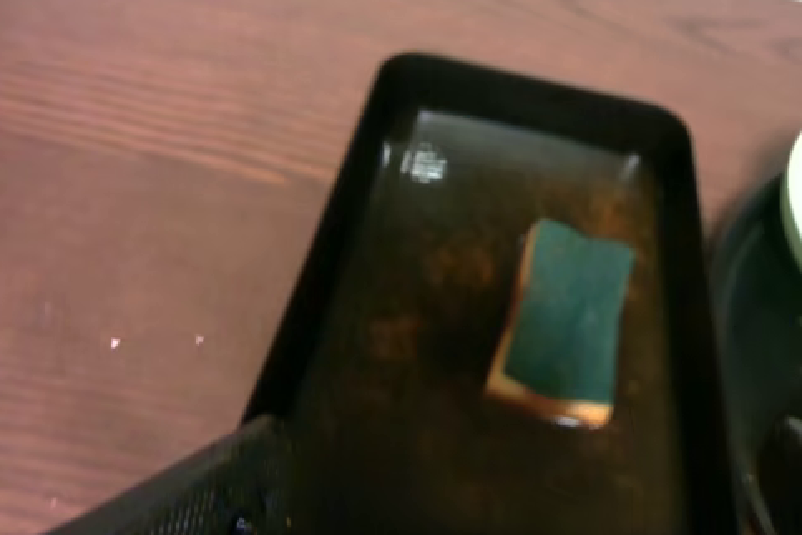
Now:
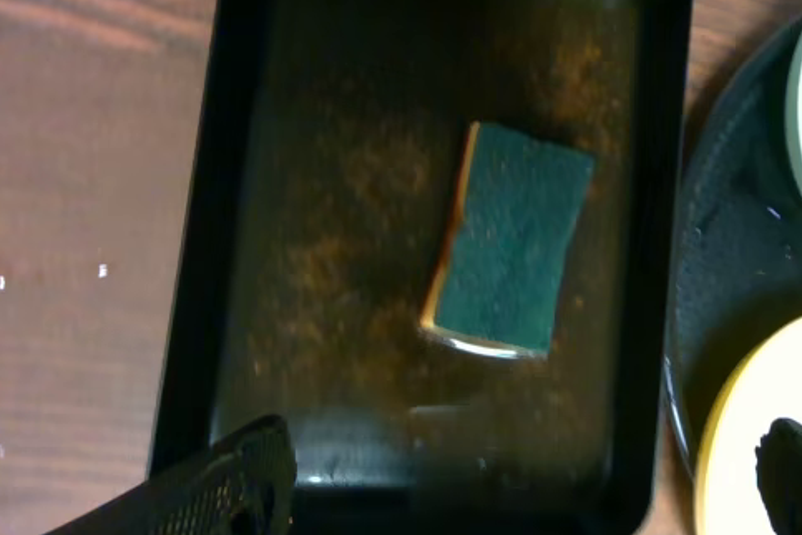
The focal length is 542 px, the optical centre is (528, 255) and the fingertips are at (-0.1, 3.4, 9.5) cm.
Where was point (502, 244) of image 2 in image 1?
[562, 312]
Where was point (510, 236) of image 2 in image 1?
[568, 308]
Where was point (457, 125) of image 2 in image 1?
[516, 239]
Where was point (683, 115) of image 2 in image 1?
[702, 239]
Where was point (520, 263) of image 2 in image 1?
[578, 329]
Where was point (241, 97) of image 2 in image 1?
[350, 206]
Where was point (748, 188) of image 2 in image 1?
[771, 305]
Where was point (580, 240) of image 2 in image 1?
[627, 331]
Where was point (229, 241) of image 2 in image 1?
[321, 313]
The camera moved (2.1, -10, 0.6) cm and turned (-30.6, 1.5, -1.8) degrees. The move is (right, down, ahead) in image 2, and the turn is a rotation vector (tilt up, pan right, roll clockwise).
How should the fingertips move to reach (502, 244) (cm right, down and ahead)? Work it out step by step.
Same point in image 1: (562, 312)
Lens distortion: small
With the camera's turn undone = (562, 312) rotated by (30.6, -1.5, 1.8) degrees = (553, 8)
Disparity in y = 8 − 244 = -236 px
Pixels from centre = 8 − 255 = -247 px
Depth = (focal length × move down − pixels from centre × move ahead) ÷ disparity = (542 × (-10) − (-247) × 0.6) ÷ (-236) = (-5420 − (-148.2)) ÷ (-236) = -5271.8 ÷ (-236) = 22.3 cm
Right of the camera = (x − centre x) × depth ÷ focal length = (502 − 528) × 22.3 ÷ 542 = -1.1 cm
Down from the camera = (y − centre y) × depth ÷ focal length = (244 − 255) × 22.3 ÷ 542 = -0.5 cm
From the fingertips = (right, down, depth) − fingertips = (-1.1, -0.5, 22.3) − (-0.1, 3.4, 9.5) = (-1.0, -3.9, 12.8) cm
Between the fingers? no
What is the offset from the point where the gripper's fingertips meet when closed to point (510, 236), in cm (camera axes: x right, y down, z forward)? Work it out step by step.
Same point in image 1: (568, 308)
Lens distortion: small
With the camera's turn undone = (568, 308) rotated by (30.6, -1.5, 1.8) degrees = (560, 3)
Disparity in y = 3 − 236 = -233 px
Pixels from centre = 3 − 255 = -252 px
Depth = (focal length × move down − pixels from centre × move ahead) ÷ disparity = (542 × (-10) − (-252) × 0.6) ÷ (-233) = (-5420 − (-151.2)) ÷ (-233) = -5268.8 ÷ (-233) = 22.6 cm
Right of the camera = (x − centre x) × depth ÷ focal length = (510 − 528) × 22.6 ÷ 542 = -0.8 cm
Down from the camera = (y − centre y) × depth ÷ focal length = (236 − 255) × 22.6 ÷ 542 = -0.8 cm
From the fingertips = (right, down, depth) − fingertips = (-0.8, -0.8, 22.6) − (-0.1, 3.4, 9.5) = (-0.7, -4.2, 13.1) cm
Between the fingers? no
